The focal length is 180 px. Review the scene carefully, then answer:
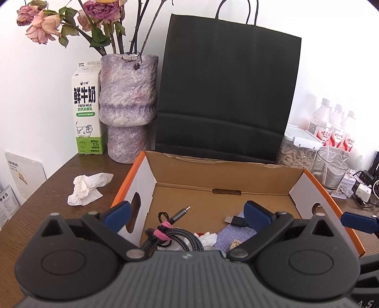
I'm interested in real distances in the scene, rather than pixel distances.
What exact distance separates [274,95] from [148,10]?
1.174 feet

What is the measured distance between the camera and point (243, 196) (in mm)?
331

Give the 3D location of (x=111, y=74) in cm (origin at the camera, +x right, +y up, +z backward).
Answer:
(-14.6, 16.2, -28.9)

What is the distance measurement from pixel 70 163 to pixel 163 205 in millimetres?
265

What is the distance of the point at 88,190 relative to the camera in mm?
273

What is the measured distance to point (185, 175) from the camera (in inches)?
12.69

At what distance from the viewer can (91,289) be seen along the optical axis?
3.6 centimetres

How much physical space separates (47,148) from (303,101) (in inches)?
35.27

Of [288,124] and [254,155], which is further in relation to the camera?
[288,124]

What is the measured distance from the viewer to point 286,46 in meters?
0.236

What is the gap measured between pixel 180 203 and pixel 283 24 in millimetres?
484

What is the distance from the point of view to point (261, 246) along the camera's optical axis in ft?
0.206

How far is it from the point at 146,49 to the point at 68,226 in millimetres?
420

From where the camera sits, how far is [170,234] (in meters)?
0.194

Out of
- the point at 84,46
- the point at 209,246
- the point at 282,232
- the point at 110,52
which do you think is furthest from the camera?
the point at 84,46

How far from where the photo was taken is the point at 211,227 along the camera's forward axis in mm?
259

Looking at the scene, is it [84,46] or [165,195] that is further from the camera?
[84,46]

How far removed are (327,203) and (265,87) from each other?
23.8cm

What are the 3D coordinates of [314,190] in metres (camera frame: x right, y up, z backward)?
(0.241, -0.060, -0.269)

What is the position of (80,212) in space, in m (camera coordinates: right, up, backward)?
(-0.179, -0.089, -0.245)

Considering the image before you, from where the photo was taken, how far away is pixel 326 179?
31.4cm

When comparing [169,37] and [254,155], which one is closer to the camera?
[169,37]

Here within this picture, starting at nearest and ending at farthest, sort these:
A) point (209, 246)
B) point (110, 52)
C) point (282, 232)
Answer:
point (282, 232) → point (209, 246) → point (110, 52)
